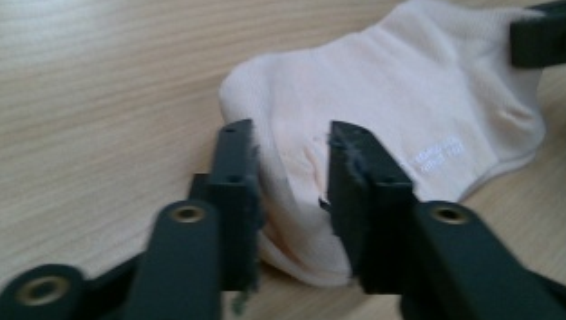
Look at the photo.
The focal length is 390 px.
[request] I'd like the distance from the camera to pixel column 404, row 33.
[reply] 19 centimeters
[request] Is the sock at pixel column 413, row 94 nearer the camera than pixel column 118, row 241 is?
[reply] No
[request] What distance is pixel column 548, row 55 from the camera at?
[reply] 18 centimeters
